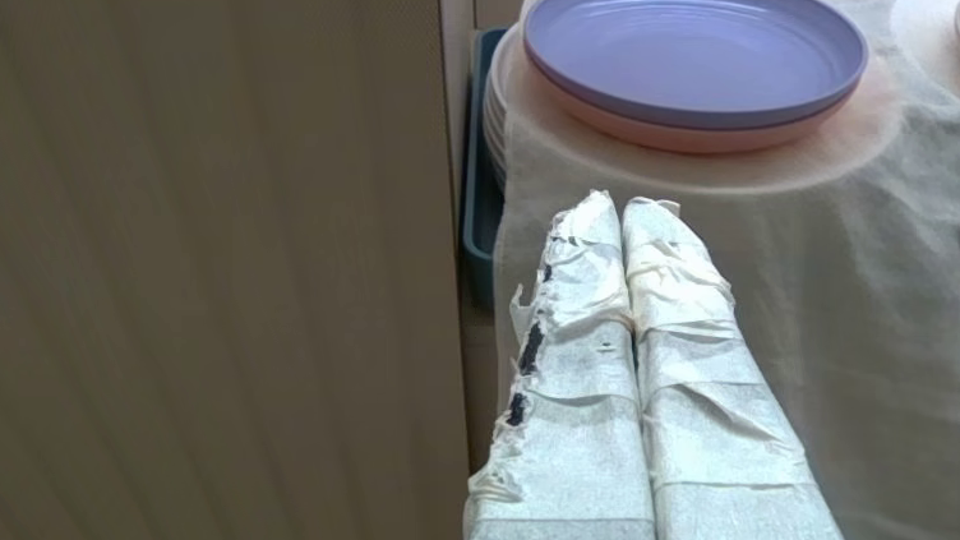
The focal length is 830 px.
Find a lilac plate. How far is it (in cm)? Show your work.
Pixel: (693, 44)
Edges: (521, 31), (862, 73)
Size in the image = √((862 - 521)² + (73 - 31)²) = 344 px
True size ≈ 19.2 cm
Depth = focal length × true size / size in the image = 830 × 19.2 / 344 = 46.3 cm
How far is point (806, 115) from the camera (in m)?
0.427
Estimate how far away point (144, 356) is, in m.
0.410
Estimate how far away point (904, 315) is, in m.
0.429
